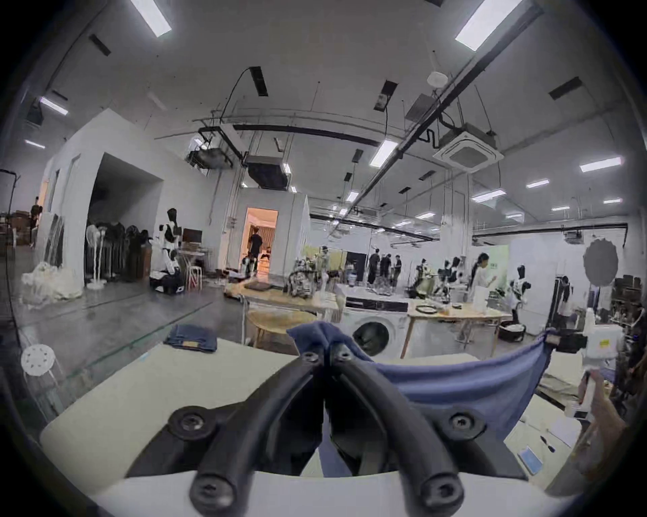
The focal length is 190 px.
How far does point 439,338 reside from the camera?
2.921 metres

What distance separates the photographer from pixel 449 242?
5.874m

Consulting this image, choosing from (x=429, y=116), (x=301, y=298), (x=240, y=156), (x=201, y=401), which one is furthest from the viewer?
(x=240, y=156)

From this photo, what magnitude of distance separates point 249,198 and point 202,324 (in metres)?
5.098

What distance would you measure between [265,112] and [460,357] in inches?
271.11

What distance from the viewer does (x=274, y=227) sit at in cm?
637.1

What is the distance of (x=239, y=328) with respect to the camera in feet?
7.761

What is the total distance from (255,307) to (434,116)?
12.703ft

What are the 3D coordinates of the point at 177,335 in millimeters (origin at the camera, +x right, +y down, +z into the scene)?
(-769, 402, 763)

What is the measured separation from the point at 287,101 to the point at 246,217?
13.143ft

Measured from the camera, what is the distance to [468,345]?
252.7cm

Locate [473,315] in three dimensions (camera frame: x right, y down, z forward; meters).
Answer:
(1.660, 0.626, 1.648)

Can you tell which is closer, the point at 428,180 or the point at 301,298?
the point at 301,298

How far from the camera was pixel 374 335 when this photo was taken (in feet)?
5.406

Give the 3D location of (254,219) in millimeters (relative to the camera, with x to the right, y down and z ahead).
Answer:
(-2449, -1423, 6461)

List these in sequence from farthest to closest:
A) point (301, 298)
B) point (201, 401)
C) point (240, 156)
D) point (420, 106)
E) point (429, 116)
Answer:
point (240, 156)
point (420, 106)
point (429, 116)
point (301, 298)
point (201, 401)

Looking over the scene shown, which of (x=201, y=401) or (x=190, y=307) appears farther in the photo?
(x=190, y=307)

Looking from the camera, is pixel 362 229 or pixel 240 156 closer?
pixel 240 156

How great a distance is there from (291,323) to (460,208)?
7.173 meters

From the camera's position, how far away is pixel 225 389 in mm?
571

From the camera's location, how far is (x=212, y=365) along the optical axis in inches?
27.35

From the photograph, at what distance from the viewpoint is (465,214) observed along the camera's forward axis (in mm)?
5774

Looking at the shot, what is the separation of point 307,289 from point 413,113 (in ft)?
17.556
